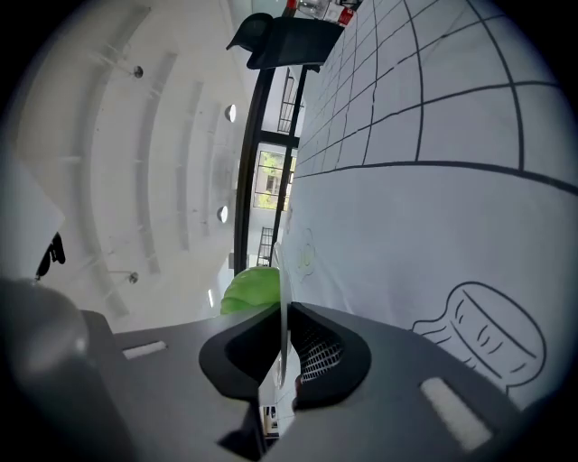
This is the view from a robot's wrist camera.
What distance separates the spot at x=396, y=146 from the camera? Measure in centimeters.

9.2

What's the distance to the spot at x=385, y=227 from the camera position? Measure in centimeters.

9.9

The spot at x=345, y=171 is less than 10 cm from camera, true?

No

how about the spot at x=335, y=254, is it farther than 10 cm from the camera

Yes

